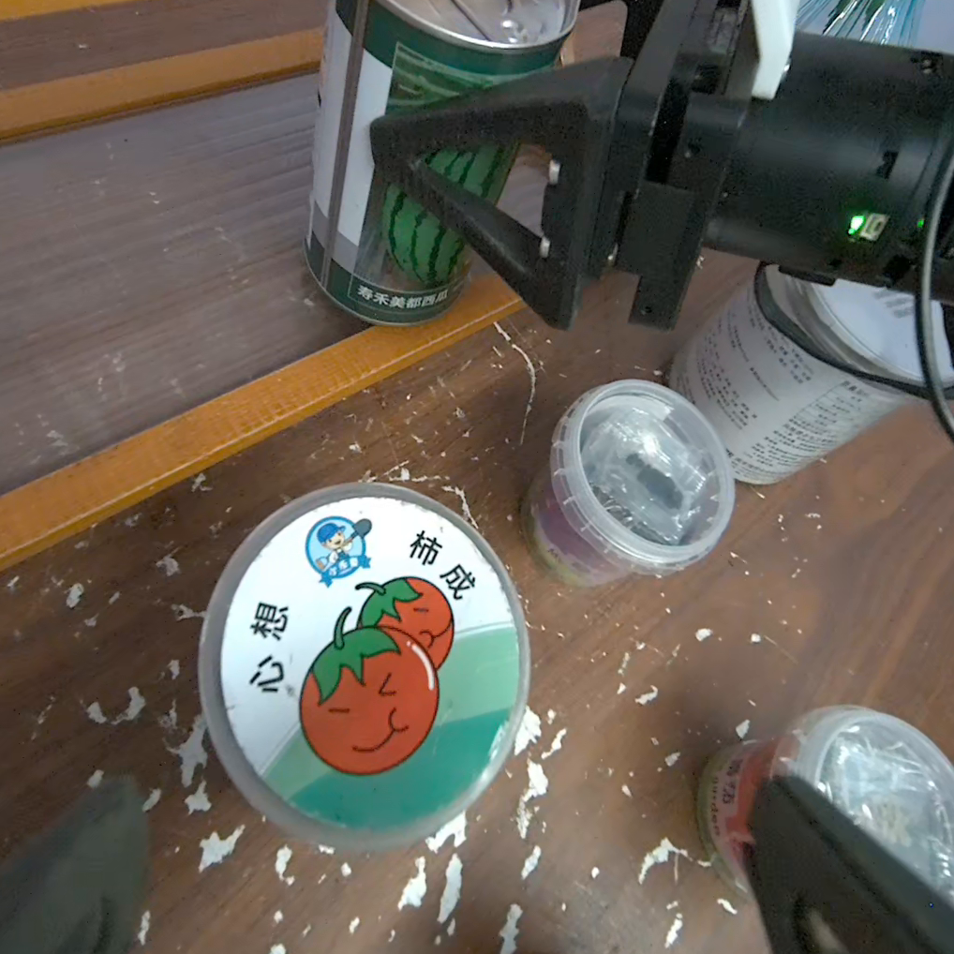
You point straight at the watermelon can at (454, 24) after moving 0 centimetres to the right and 11 centimetres up.
The small cup at (630, 500) is located 15 centimetres from the end effector's fingertips.
The forward offset of the watermelon can at (454, 24) from the gripper's fingertips along the gripper's pointing direction is 14 centimetres.
